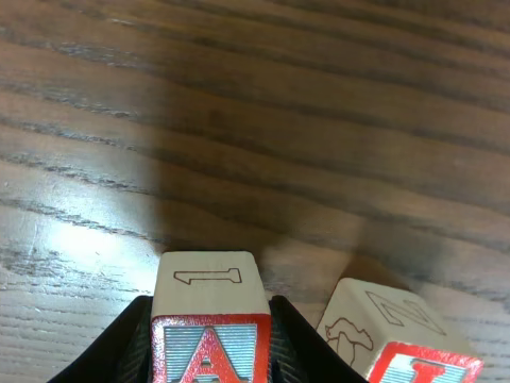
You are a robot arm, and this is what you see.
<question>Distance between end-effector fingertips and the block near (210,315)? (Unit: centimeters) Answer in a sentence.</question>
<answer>Right now, the block near (210,315) is 1.5 centimetres from the gripper tips.</answer>
